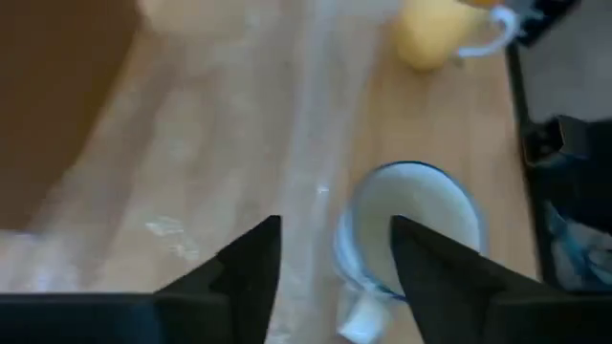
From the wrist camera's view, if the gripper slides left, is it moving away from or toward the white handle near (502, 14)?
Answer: away from
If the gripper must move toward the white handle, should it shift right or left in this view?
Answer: right
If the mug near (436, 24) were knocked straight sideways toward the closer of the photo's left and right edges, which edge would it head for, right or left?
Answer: right
